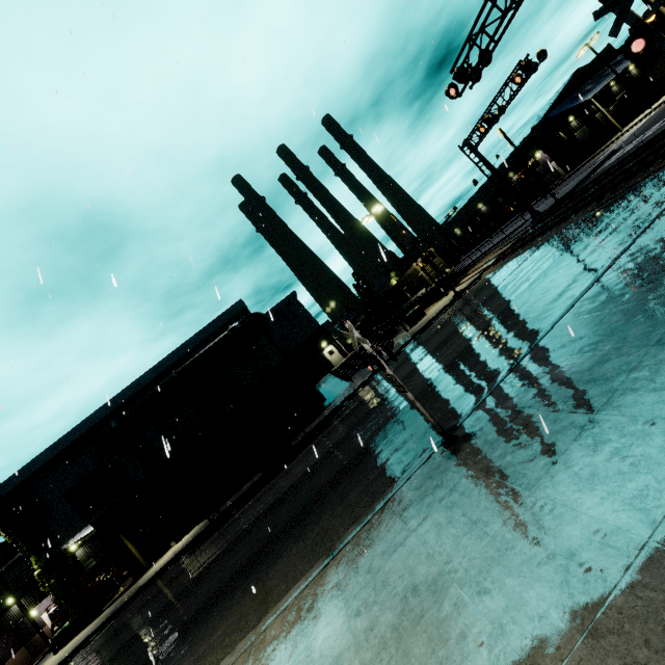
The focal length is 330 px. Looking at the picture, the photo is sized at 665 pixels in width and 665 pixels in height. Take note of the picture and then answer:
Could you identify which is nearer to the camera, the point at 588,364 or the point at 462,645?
the point at 462,645

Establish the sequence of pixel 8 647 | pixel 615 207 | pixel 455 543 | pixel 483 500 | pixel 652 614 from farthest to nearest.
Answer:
pixel 8 647
pixel 615 207
pixel 483 500
pixel 455 543
pixel 652 614

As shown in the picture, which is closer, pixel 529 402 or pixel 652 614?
pixel 652 614

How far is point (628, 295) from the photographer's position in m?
5.68

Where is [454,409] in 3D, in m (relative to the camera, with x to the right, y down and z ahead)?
(2.86, 1.82, 7.80)

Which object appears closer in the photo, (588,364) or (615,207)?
(588,364)

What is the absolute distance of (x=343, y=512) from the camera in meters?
7.56

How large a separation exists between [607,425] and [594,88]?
57222mm

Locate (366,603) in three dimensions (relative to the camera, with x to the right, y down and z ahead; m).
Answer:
(0.42, 3.33, 4.09)

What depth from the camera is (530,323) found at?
8875 mm

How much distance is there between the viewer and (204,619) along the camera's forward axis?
8.35 meters

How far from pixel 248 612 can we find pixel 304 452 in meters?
10.8

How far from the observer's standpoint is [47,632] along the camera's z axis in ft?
99.6

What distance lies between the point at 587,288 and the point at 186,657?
11876mm

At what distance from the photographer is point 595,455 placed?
11.2 ft

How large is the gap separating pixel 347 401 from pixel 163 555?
55.3 feet

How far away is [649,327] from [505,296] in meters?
9.66

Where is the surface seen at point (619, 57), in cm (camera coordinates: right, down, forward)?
(4142, -3962, 4794)

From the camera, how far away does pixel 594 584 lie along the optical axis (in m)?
2.46

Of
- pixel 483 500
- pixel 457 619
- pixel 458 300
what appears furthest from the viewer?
pixel 458 300

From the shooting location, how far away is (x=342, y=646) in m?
3.78

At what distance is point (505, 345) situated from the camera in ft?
29.1

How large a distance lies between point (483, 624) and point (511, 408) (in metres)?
3.29
